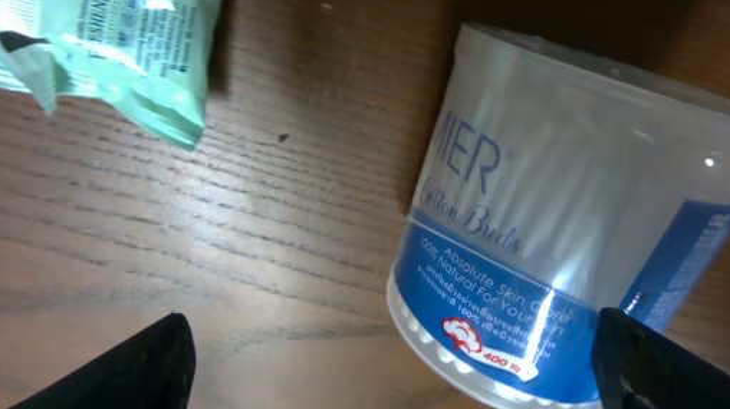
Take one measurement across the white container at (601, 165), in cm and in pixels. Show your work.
Actual size: about 8.0 cm
Edge pixels: (415, 191), (697, 279)
Size in the image = sqrt((697 - 415)^2 + (279 - 191)^2) = 295 px
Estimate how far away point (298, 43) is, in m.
0.15
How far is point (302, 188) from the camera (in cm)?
16.7
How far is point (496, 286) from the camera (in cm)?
12.2
